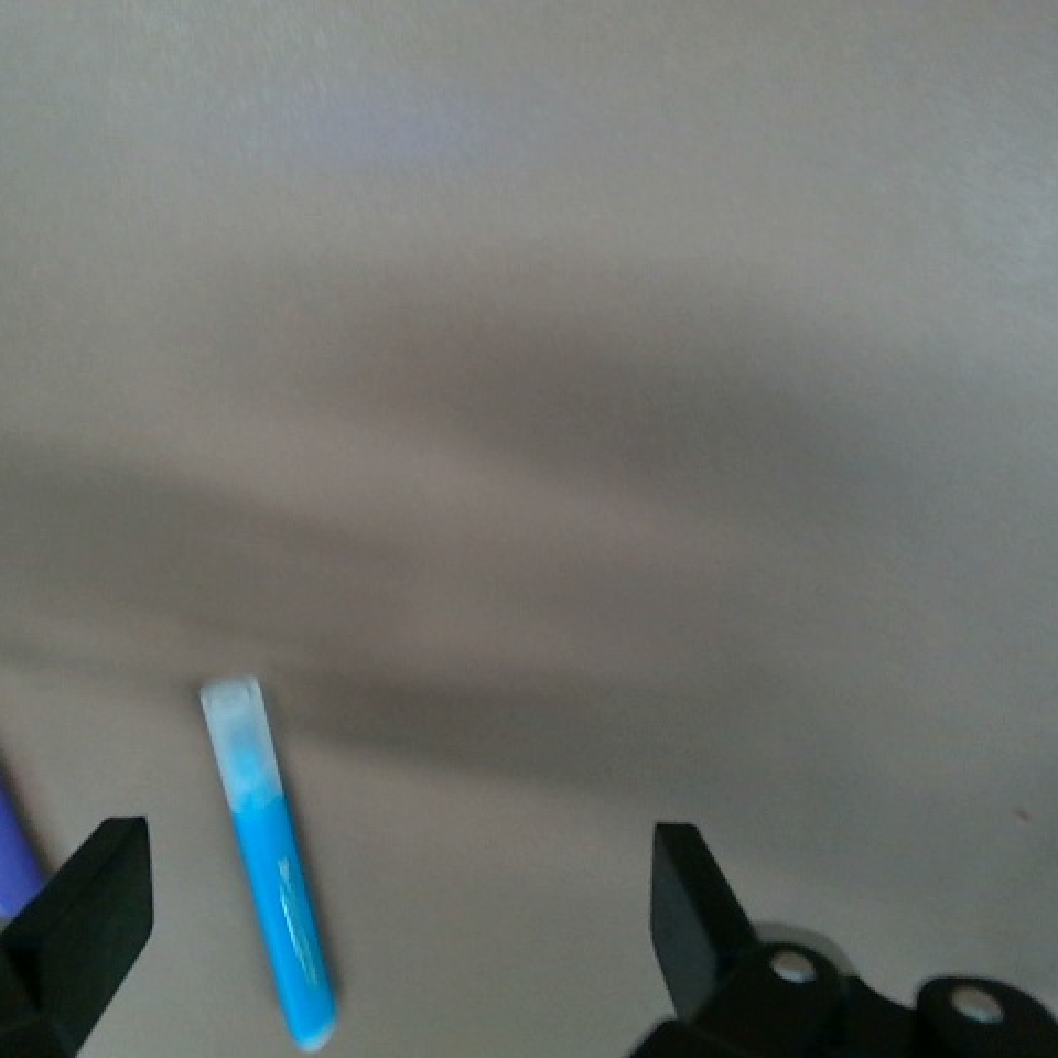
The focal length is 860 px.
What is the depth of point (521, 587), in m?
0.217
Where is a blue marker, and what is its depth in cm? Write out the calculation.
Position in the image: (270, 862)
Opposite edges: (244, 871), (300, 857)
Size in pixels = √((300 - 244)² + (871 - 857)²) = 58 px
Physical size ≈ 1.6 cm
Distance = focal length · physical size / size in pixels = 860 · 1.6 / 58 = 23.7 cm
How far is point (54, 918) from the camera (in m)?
0.116
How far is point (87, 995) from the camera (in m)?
0.123
